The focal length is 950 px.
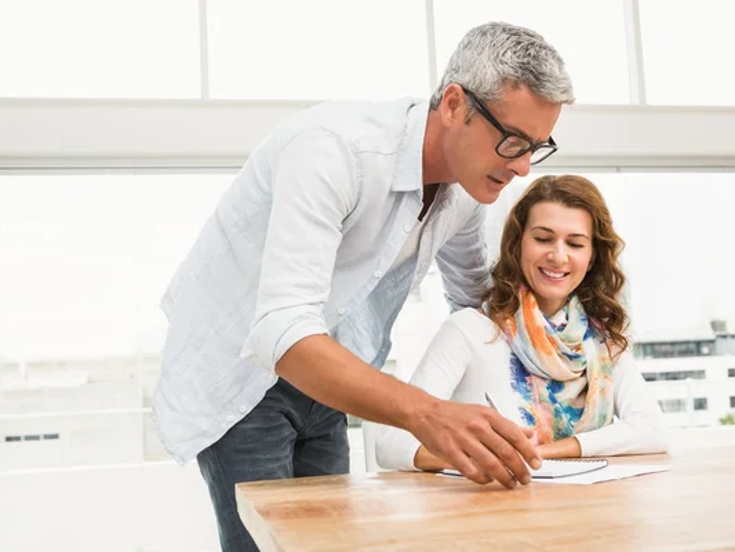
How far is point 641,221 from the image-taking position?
5454 mm

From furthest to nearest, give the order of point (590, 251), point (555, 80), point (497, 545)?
point (590, 251) > point (555, 80) > point (497, 545)

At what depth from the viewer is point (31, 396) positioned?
473 centimetres

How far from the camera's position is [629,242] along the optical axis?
5442 mm

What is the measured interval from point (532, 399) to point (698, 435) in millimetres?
4182

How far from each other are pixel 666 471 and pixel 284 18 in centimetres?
420

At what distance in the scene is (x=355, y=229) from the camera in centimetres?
142

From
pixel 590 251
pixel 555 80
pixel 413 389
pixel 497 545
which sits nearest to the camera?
pixel 497 545

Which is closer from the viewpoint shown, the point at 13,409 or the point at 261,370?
the point at 261,370

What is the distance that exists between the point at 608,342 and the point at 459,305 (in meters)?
0.30

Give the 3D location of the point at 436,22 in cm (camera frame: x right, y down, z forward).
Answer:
(38, -140, 523)

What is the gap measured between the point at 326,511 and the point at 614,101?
4793 mm

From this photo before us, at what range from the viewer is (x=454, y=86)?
1402 mm

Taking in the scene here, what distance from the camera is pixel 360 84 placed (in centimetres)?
514

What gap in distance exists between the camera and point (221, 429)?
143cm

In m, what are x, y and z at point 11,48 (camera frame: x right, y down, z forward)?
(-1.80, -1.15, 4.80)

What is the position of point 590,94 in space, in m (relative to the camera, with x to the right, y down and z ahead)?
(1.26, -1.02, 5.34)

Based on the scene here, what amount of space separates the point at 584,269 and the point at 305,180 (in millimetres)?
793

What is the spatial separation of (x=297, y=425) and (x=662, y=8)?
4.74m

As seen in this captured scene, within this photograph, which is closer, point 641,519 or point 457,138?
point 641,519

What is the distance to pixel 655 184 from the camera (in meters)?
5.46

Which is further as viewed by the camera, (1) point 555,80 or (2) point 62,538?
(2) point 62,538

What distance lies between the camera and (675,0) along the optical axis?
5.53 meters
